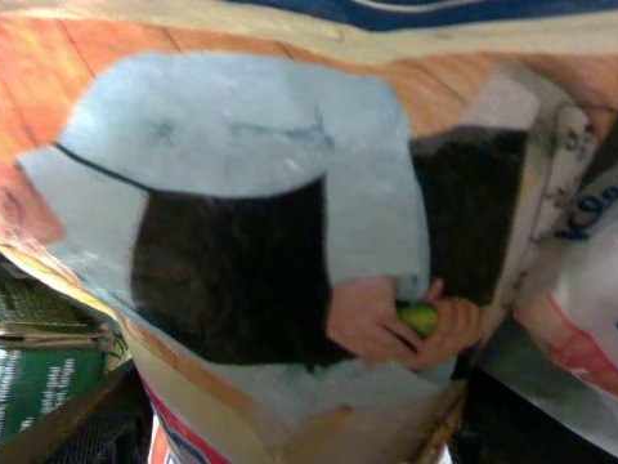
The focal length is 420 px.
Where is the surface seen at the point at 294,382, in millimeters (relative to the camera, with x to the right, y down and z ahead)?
(-2, 22, 61)

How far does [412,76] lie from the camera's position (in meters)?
0.048

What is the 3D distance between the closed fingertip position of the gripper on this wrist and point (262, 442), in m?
0.030

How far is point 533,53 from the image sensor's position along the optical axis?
50 millimetres

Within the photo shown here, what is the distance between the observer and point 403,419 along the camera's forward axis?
66mm

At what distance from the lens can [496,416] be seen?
0.234 feet

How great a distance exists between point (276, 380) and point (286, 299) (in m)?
0.014

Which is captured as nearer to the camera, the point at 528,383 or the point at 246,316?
the point at 246,316

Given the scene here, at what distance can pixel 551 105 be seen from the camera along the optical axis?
5.1cm

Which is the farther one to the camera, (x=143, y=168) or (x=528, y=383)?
(x=528, y=383)

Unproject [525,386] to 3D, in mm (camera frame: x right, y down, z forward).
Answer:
(46, 33, 89)

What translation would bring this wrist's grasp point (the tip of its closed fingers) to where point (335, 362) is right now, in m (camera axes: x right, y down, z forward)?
(0.007, -0.015, -0.036)

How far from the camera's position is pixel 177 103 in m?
0.049

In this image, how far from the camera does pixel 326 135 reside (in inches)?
1.89

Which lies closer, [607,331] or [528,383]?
[607,331]

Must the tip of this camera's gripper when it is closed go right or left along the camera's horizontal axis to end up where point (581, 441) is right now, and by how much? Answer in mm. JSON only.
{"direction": "right", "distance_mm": 42}

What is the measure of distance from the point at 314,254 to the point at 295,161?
0.012m

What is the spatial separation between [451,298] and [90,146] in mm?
51

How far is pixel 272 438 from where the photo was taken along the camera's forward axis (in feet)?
0.214

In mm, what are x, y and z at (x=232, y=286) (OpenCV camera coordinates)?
(-10, 7, 55)

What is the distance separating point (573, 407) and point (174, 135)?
0.092 meters

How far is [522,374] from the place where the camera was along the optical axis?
89 millimetres

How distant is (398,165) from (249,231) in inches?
0.78

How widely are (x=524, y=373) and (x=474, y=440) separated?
1.8 centimetres
